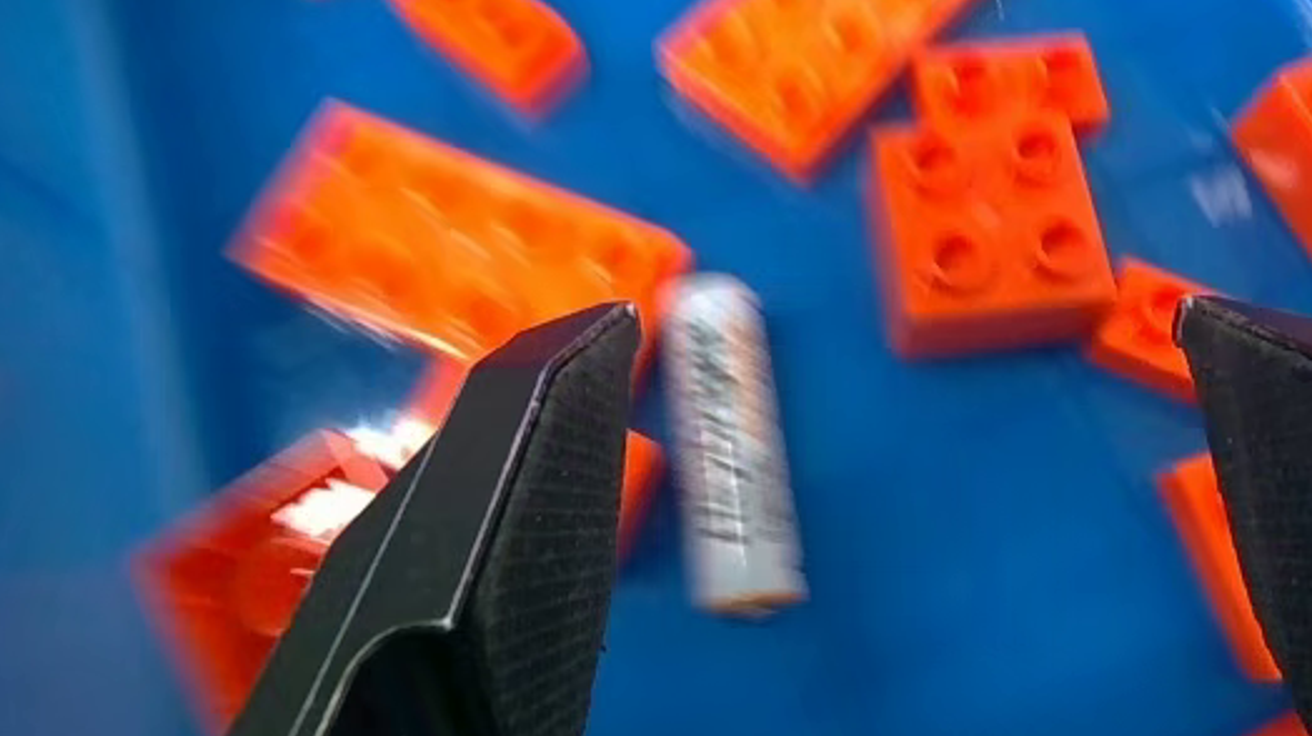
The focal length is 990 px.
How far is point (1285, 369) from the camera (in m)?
0.08
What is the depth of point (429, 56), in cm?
17.7
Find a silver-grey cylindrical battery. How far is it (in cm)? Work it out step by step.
Location: (739, 529)
Edge pixels: (703, 273), (752, 613)
Size in the image = √((752 − 703)² + (613 − 273)²) = 344 px
True size ≈ 5.0 cm
Depth = focal length × true size / size in the image = 990 × 5.0 / 344 = 14.4 cm
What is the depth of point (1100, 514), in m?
0.15
